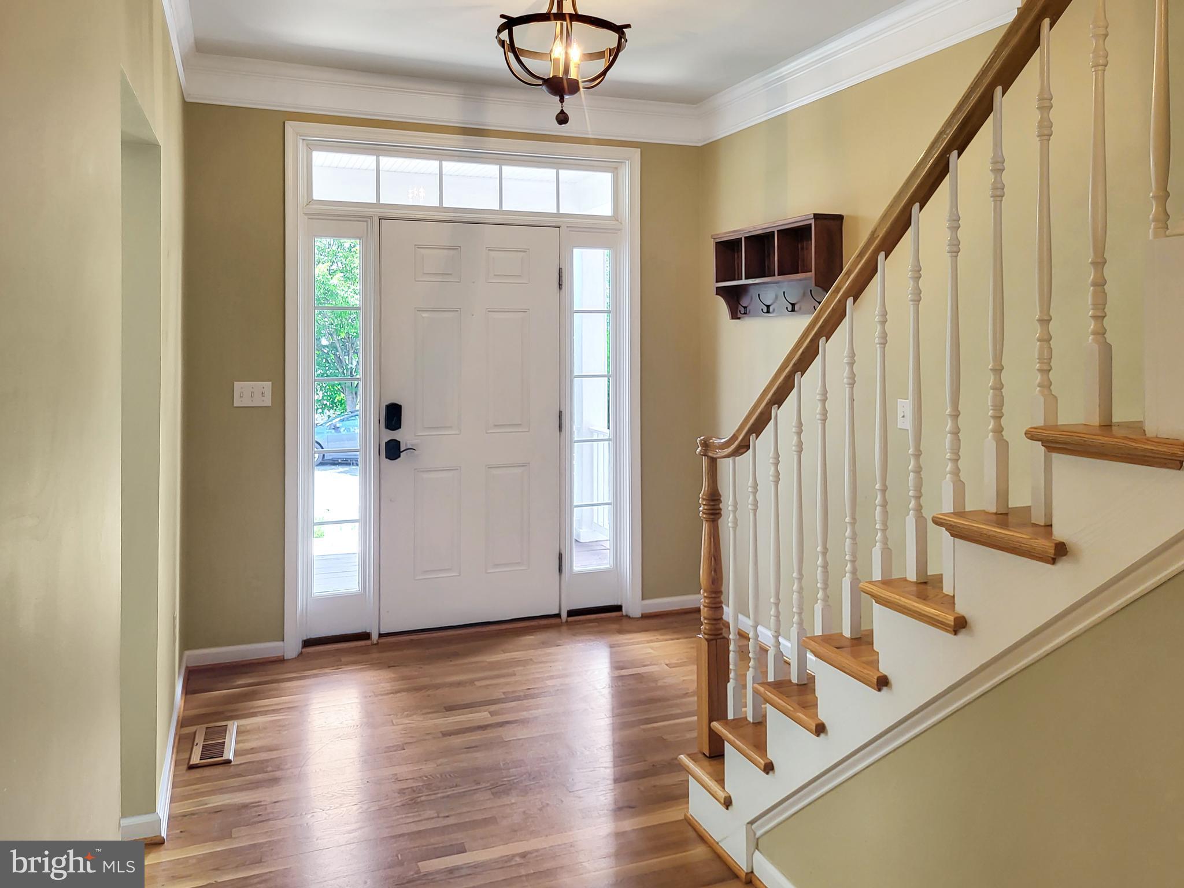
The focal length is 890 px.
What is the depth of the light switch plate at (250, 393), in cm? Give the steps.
Edge pixels: (233, 394), (271, 394)
Physical size ~ 17.8 cm
Apparent size = 271 - 233 = 38 px
Distance = focal length * physical size / apparent size = 890 * 17.8 / 38 = 416.9 cm
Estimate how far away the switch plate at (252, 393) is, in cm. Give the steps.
Edge pixels: (233, 394), (271, 394)
Physical size ~ 17.8 cm
Apparent size = 271 - 233 = 38 px
Distance = focal length * physical size / apparent size = 890 * 17.8 / 38 = 416.9 cm
